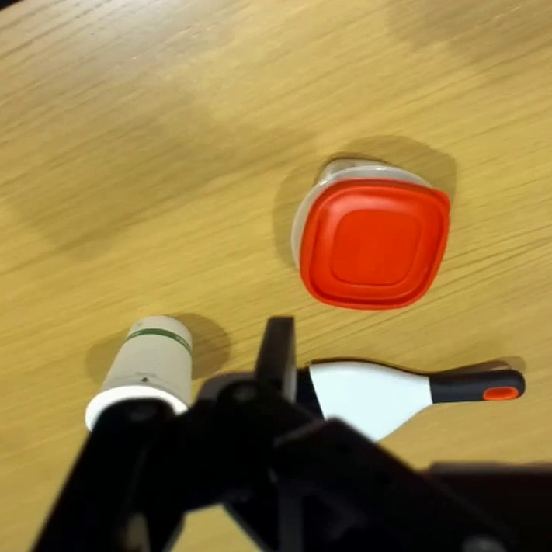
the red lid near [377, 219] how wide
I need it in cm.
about 11.4 cm

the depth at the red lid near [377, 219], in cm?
about 44.7 cm

